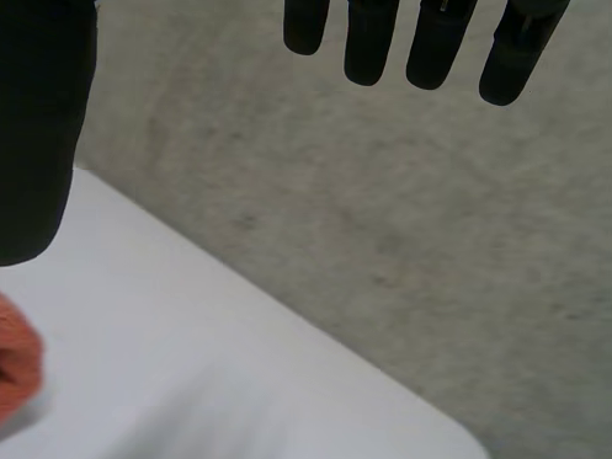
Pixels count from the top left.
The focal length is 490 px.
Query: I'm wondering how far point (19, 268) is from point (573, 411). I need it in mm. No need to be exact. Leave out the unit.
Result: 691
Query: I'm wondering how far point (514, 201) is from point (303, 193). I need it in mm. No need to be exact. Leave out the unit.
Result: 276
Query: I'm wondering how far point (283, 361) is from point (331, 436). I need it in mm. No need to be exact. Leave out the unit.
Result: 106
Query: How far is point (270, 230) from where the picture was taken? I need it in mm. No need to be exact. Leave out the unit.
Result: 689
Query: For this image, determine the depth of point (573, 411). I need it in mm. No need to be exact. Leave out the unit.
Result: 663
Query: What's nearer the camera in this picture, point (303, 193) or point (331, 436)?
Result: point (331, 436)
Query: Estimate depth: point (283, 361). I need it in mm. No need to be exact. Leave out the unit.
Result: 539
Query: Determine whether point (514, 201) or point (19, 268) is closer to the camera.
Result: point (19, 268)
